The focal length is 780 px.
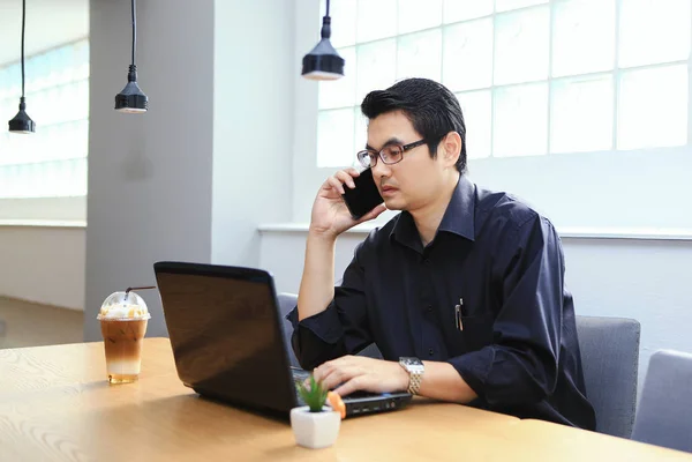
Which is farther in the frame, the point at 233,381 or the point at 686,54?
the point at 686,54

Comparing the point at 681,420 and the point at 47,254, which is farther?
the point at 47,254

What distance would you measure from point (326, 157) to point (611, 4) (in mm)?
1427

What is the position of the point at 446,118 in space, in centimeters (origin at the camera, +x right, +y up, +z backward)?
(25, 28, -190)

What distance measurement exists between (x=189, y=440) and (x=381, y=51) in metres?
2.37

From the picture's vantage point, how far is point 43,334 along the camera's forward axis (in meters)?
5.60

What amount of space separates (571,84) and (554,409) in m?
1.26

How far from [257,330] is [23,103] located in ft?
8.70

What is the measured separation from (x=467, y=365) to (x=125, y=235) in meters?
2.73

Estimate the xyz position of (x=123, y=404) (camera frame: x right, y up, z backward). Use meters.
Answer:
(-0.40, -0.31, -1.40)

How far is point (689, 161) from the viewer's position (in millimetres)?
2279

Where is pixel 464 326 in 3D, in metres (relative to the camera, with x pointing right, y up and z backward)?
(0.27, -0.22, -1.77)

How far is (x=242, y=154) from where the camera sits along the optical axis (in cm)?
342

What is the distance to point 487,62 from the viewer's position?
2832 mm

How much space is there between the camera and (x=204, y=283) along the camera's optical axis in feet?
4.46

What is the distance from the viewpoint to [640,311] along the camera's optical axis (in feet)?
6.98

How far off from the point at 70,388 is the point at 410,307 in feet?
2.56

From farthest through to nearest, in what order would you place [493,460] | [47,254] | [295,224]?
[47,254], [295,224], [493,460]

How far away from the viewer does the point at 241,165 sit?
3.42m

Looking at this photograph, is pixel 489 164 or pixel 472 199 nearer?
pixel 472 199

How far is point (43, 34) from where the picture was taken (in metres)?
6.61

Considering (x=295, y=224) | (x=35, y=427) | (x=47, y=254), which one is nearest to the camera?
(x=35, y=427)

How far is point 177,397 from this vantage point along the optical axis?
4.83 ft
